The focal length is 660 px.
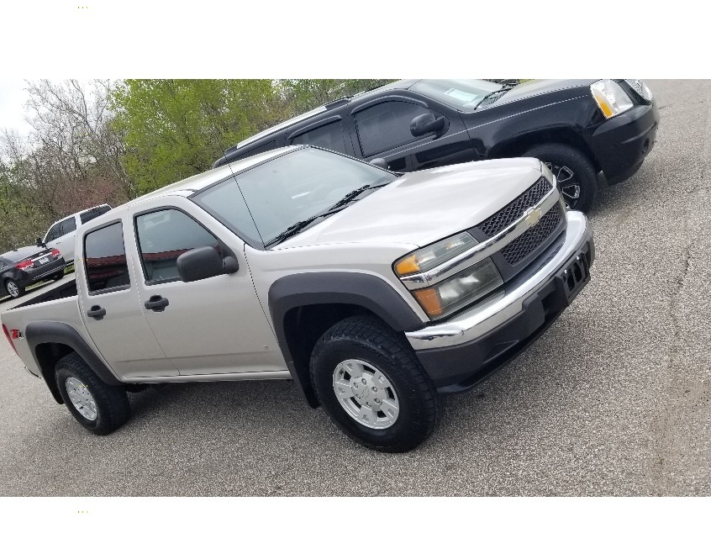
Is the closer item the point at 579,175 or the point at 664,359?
the point at 664,359

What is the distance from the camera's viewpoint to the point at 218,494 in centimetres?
395

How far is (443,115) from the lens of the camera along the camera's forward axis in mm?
6747

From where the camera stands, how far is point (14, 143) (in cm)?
2796

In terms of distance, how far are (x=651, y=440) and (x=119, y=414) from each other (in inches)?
161

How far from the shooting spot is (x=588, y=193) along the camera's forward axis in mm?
6372

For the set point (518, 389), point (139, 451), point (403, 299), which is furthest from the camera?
point (139, 451)

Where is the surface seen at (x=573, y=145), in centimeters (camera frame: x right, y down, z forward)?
(208, -115, 637)

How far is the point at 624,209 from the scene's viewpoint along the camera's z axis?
6.47 m

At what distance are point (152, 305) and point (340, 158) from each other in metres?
1.78

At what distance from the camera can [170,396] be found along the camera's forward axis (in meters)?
5.88

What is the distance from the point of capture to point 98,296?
4.81 m

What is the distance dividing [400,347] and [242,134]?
34.5 ft

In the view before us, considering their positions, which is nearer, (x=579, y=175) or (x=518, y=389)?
(x=518, y=389)

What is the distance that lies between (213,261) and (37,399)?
452 cm

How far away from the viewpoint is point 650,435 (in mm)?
3154

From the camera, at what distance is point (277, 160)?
4.75 metres

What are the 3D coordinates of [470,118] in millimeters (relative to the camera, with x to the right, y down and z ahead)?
(1153, -1482, 6681)

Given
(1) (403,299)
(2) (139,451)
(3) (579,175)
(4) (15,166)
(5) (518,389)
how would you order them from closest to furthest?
(1) (403,299)
(5) (518,389)
(2) (139,451)
(3) (579,175)
(4) (15,166)

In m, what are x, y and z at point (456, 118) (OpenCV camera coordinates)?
(1.03, -1.50, 6.77)

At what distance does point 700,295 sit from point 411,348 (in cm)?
221

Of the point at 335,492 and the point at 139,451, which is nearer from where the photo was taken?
the point at 335,492

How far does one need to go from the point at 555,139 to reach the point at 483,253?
345cm
